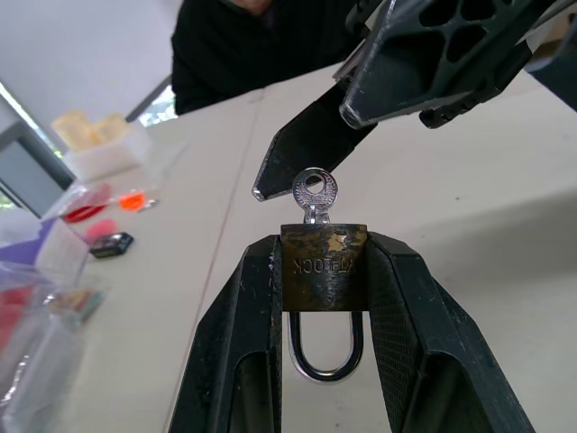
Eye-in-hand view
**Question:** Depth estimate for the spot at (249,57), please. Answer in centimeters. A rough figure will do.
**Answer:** It's about 81 cm away.

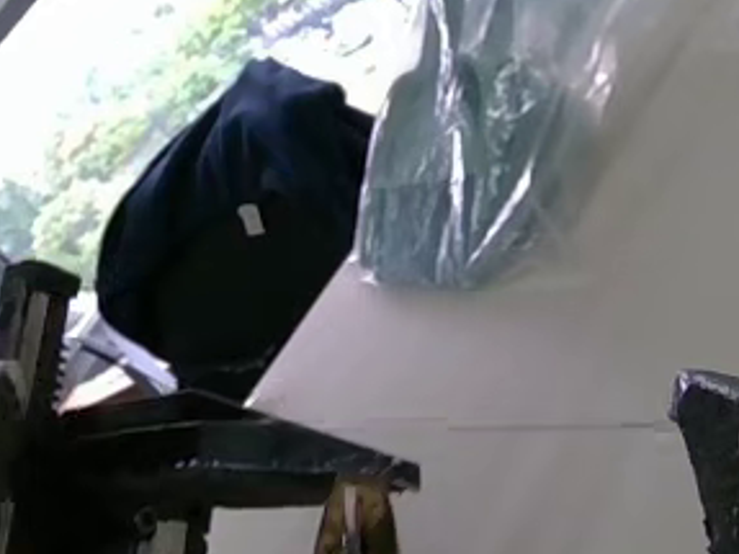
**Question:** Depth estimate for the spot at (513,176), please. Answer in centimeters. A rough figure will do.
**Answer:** It's about 53 cm away.

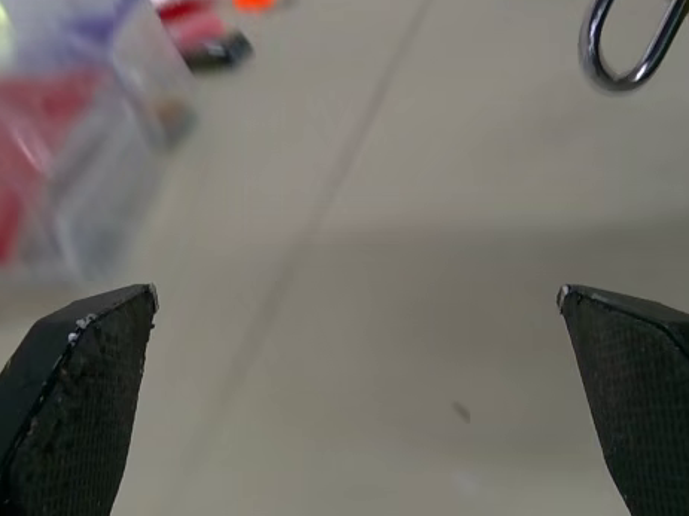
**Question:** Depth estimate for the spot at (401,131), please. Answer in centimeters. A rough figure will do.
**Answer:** It's about 31 cm away.

